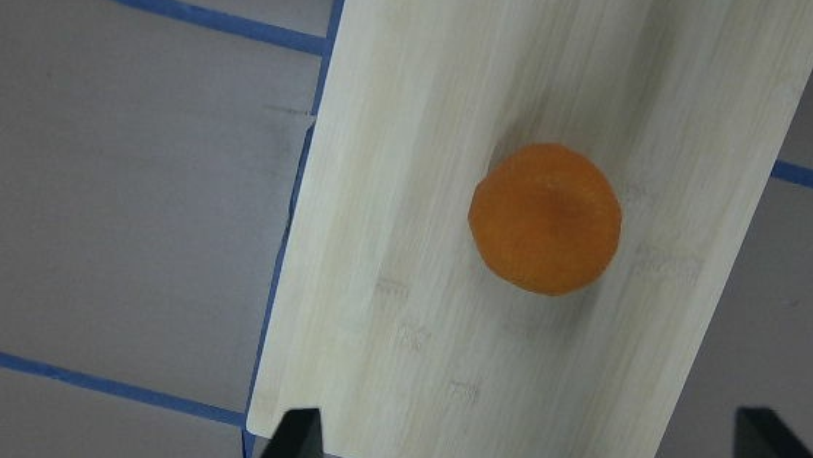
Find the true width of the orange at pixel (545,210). 68 mm
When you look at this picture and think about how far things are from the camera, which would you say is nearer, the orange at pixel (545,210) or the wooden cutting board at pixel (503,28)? the orange
